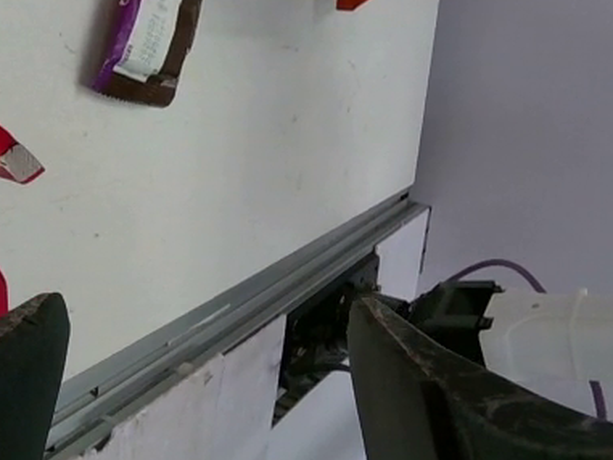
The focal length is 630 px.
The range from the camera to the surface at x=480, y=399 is 88mm.
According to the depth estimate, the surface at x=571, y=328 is 481mm from the camera.
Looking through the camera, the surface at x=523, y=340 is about 498mm away.
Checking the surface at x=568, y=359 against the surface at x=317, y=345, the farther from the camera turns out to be the surface at x=317, y=345.
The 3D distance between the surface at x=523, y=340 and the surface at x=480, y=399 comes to 438mm.
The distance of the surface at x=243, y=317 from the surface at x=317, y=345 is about 129mm.
